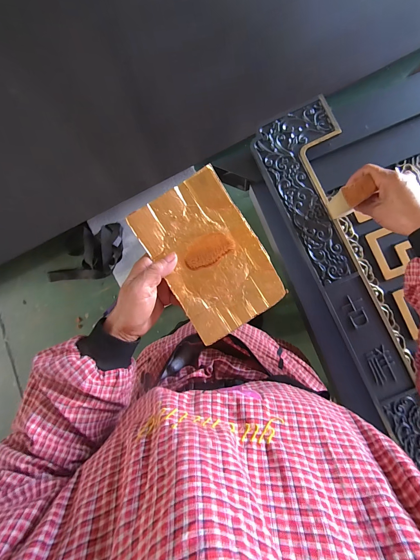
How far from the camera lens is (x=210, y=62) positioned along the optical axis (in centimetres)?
95.4

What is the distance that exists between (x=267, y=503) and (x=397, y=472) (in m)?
0.102

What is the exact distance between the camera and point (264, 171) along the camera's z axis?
0.437m

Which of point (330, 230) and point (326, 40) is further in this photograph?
point (326, 40)

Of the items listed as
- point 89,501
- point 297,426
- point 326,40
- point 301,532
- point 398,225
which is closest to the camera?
point 301,532

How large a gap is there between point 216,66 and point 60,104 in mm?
595

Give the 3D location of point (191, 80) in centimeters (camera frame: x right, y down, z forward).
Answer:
(-7.0, -77.5, 98.2)

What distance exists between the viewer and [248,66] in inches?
39.09

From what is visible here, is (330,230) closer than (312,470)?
No

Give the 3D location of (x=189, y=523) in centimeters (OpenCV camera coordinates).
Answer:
(-1.0, 12.0, 14.7)

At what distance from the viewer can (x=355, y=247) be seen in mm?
486

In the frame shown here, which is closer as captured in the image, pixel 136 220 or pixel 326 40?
pixel 136 220

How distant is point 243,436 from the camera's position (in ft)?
0.761

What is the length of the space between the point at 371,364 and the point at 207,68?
1112mm

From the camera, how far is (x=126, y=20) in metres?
0.793

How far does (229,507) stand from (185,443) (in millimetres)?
48

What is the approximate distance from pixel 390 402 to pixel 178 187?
1.477 ft

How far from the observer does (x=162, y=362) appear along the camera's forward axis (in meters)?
0.386

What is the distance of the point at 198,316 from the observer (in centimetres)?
30.5

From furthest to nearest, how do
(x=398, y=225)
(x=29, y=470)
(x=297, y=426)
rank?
(x=398, y=225) → (x=29, y=470) → (x=297, y=426)

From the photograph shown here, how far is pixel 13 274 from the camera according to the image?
128.8 centimetres

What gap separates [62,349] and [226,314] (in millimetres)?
179

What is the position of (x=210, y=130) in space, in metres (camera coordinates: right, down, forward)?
(0.005, -0.654, 1.121)
